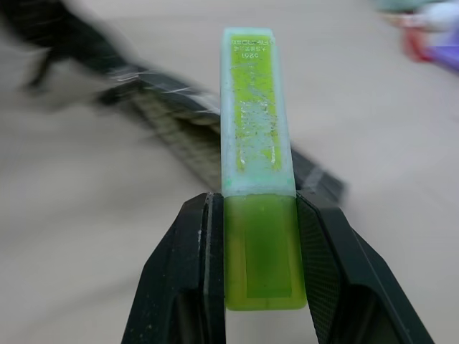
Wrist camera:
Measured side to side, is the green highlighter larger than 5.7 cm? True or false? False.
